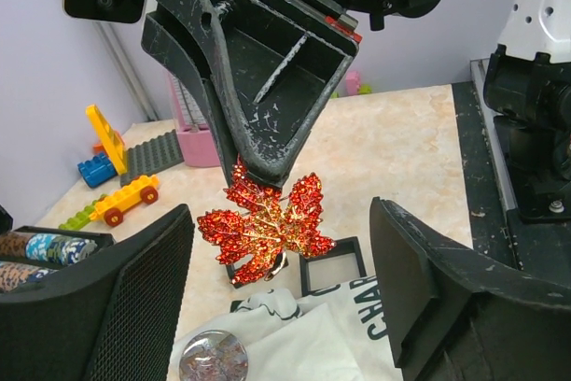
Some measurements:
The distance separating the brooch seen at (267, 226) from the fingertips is 1.4 centimeters.
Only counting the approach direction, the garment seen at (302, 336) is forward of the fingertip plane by 1.1 centimeters.
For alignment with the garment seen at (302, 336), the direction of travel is right.
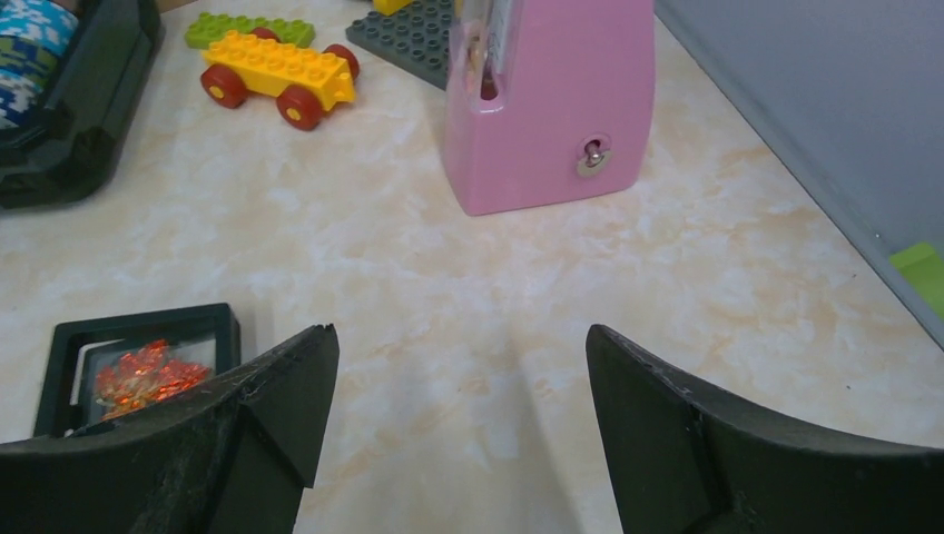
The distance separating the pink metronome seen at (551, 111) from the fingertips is 13.3 centimeters.
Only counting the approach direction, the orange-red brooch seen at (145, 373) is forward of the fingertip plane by 2.0 centimeters.
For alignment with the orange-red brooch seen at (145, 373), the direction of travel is left.
